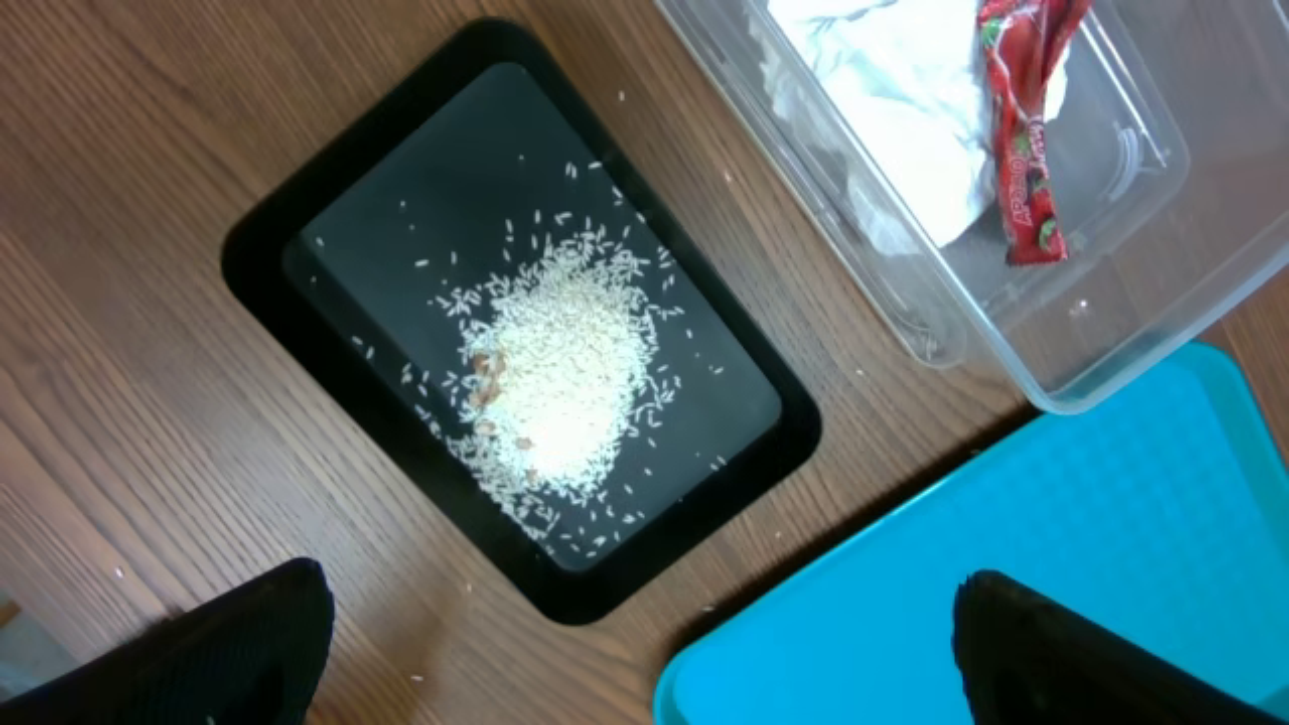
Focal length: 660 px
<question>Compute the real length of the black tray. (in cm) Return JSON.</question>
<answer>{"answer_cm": 29.5}</answer>
